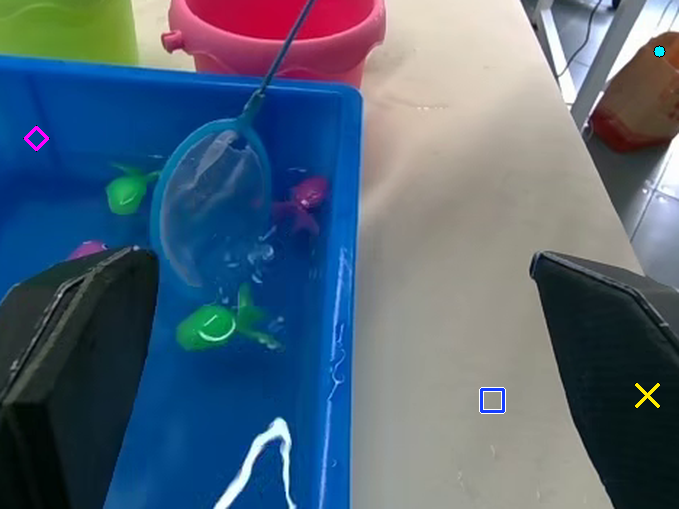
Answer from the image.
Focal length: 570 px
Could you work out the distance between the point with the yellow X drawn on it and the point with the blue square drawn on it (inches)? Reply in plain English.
6.4 in
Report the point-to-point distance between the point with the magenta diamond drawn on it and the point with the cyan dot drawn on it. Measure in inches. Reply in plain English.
Somewhere around 59.1 in.
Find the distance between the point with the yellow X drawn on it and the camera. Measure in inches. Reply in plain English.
Depth: 2.8 in.
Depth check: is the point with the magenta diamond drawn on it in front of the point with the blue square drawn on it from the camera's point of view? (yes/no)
No
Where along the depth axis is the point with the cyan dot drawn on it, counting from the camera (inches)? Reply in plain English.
The depth is 53.9 in.
